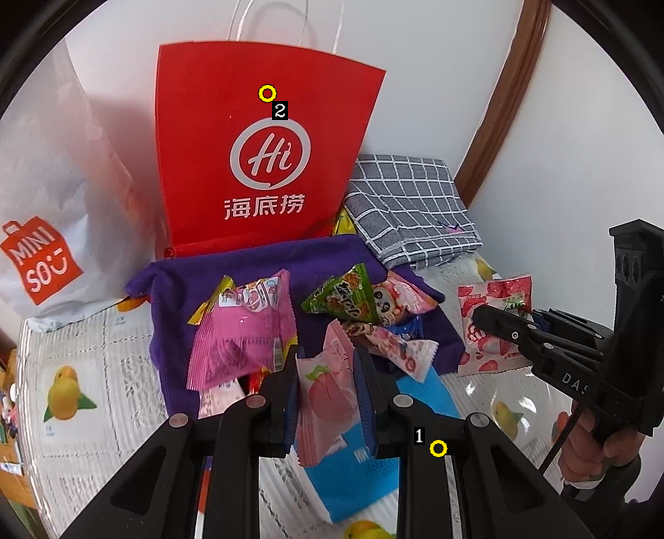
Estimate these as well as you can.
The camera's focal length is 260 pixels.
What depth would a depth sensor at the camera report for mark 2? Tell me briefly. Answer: Approximately 172 mm.
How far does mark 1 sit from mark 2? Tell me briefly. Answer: Around 259 mm.
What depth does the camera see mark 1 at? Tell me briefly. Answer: That's 54 mm.
